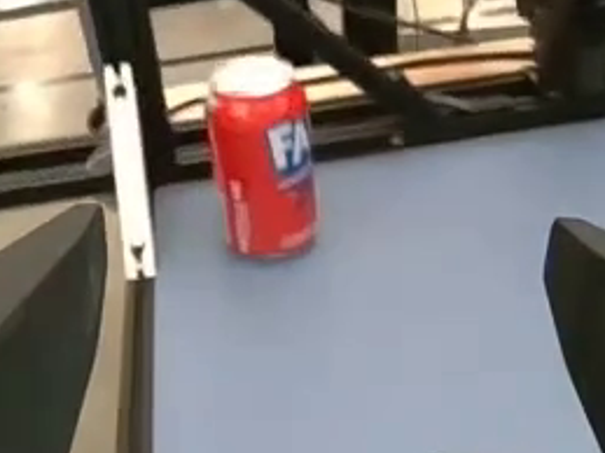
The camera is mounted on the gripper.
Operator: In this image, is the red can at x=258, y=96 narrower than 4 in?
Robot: yes
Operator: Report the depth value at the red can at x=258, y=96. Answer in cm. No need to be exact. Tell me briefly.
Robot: Relative to the camera, the red can at x=258, y=96 sits at a depth of 46 cm.
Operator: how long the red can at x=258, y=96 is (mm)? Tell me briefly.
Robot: The maximum extent of the red can at x=258, y=96 is roughly 134 mm.
